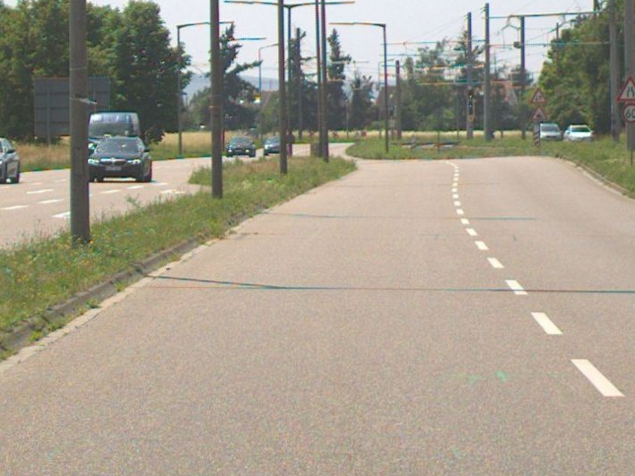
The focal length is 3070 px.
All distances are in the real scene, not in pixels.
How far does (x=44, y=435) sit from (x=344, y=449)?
64.1 inches

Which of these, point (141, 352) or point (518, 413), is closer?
point (518, 413)

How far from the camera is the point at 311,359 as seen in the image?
21.4 meters

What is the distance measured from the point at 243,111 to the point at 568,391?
42610 millimetres

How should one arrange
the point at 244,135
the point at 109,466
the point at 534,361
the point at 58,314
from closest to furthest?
1. the point at 109,466
2. the point at 534,361
3. the point at 58,314
4. the point at 244,135

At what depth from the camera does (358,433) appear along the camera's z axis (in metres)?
16.0

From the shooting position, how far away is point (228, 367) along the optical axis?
67.4ft

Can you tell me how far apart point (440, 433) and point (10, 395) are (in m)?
3.37

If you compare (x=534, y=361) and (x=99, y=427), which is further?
(x=534, y=361)

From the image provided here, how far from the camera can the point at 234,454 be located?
48.9 feet

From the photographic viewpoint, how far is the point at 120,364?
20785mm

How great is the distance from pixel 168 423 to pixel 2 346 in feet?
15.0

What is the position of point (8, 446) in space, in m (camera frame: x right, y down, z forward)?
(-1.51, 1.01, 15.03)

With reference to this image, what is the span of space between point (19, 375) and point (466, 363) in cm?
318

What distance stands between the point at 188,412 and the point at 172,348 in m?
5.70

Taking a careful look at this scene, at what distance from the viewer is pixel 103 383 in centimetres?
1906

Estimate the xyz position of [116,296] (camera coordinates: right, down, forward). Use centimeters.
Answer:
(-183, 53, 2793)

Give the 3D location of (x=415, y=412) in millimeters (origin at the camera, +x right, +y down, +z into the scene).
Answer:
(547, 967, 17139)

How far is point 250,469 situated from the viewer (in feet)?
46.4

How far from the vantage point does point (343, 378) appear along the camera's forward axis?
64.7ft

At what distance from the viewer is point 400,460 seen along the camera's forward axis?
14613mm

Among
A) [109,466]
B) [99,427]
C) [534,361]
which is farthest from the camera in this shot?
[534,361]
